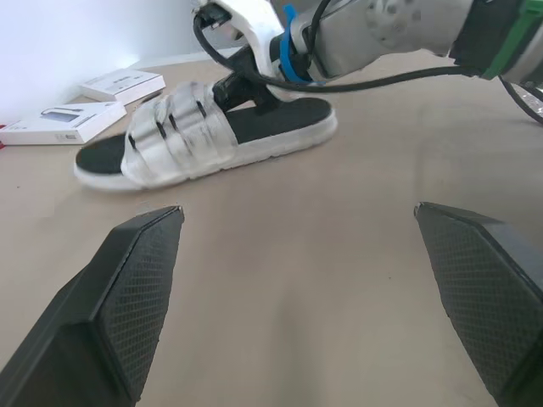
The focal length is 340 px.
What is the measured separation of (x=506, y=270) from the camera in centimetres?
6.3

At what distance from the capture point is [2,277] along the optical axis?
256 mm

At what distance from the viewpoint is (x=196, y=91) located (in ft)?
0.991

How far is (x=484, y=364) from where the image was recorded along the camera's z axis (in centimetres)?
7.0

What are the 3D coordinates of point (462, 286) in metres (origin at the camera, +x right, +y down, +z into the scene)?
(0.044, 0.020, 0.078)

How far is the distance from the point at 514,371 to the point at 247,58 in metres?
0.280

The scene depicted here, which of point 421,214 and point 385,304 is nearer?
point 421,214

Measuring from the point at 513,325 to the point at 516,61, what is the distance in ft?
0.746

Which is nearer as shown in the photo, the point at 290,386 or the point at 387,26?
the point at 290,386

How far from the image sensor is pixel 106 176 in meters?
0.297

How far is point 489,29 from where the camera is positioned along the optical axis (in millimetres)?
214

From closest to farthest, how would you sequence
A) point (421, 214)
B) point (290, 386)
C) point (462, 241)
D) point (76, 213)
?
point (462, 241) → point (421, 214) → point (290, 386) → point (76, 213)

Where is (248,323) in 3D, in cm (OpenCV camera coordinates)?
(-1.4, 6.9, 18.6)

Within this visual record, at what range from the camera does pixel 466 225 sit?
7.6cm

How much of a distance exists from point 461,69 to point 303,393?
24.4cm

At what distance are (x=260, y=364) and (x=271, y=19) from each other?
0.268 m

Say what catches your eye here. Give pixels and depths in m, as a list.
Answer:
- sandal (183, 136): 0.286 m

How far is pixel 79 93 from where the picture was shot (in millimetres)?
664
